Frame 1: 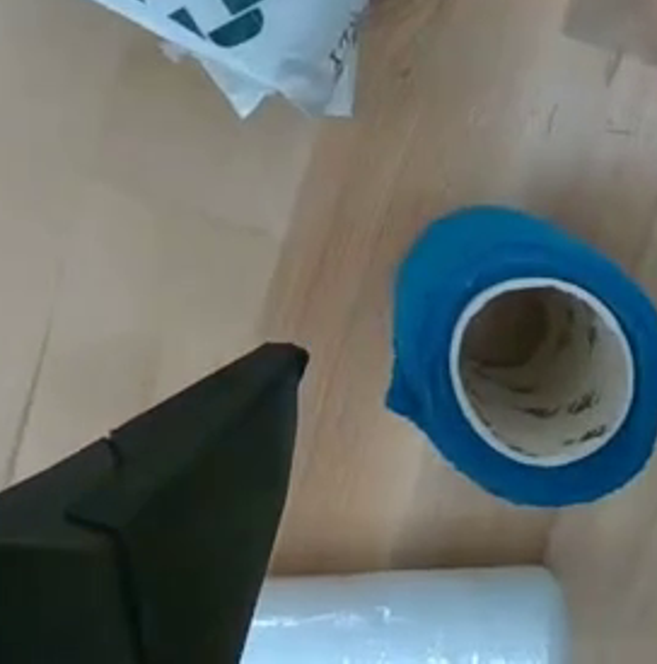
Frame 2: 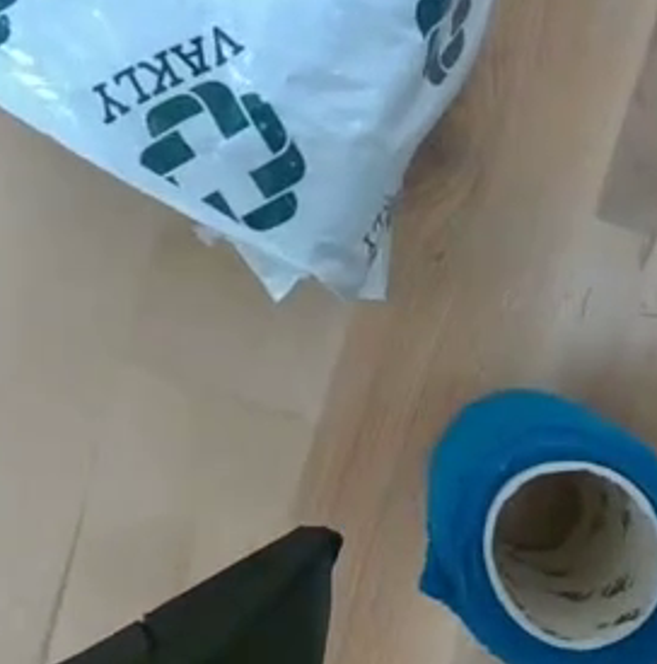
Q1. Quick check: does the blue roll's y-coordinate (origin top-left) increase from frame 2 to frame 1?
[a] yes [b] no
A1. b

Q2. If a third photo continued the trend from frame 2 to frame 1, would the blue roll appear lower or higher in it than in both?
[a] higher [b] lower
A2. a

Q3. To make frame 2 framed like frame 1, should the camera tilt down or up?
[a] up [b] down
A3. b

